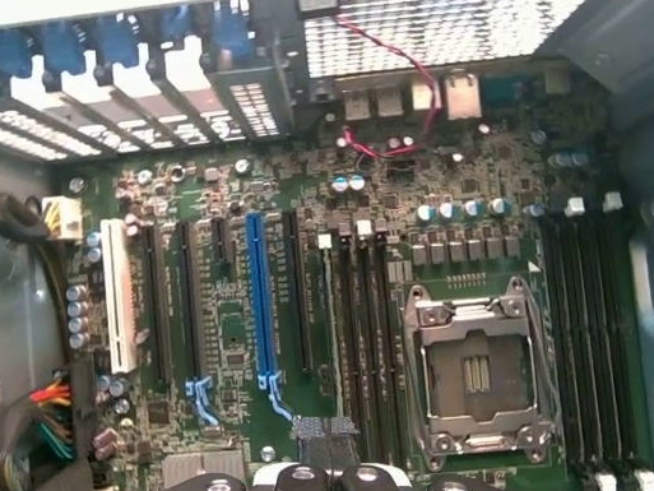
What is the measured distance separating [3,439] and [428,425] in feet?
0.70

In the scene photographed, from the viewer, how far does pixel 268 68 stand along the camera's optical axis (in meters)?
0.18

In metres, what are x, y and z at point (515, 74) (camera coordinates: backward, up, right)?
(-0.275, 0.093, 0.102)

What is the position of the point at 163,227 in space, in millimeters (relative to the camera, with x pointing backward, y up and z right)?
(-291, 11, -96)

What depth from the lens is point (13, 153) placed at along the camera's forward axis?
256 millimetres

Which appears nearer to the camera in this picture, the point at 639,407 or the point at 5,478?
the point at 5,478

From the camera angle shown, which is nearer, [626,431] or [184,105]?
[184,105]

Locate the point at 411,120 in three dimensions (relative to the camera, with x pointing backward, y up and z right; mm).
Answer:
(-286, 71, 47)

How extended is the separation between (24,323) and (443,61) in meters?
0.26

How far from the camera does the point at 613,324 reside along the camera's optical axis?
284 millimetres

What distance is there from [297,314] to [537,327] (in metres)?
0.13

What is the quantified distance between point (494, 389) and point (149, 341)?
0.20 meters

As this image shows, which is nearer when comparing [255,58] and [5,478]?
[255,58]

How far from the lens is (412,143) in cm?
29.0

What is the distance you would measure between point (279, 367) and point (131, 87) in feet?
0.56

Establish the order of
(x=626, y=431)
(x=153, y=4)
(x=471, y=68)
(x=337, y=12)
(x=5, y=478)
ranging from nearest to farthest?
(x=153, y=4) < (x=337, y=12) < (x=5, y=478) < (x=471, y=68) < (x=626, y=431)

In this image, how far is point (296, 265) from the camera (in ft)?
0.92

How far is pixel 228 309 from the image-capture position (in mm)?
289

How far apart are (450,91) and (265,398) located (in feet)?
0.65

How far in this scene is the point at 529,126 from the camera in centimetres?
29.3

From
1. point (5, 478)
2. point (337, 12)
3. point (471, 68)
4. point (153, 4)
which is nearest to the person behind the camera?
point (153, 4)

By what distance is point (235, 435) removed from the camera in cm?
28.6

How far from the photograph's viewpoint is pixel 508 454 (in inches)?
11.23
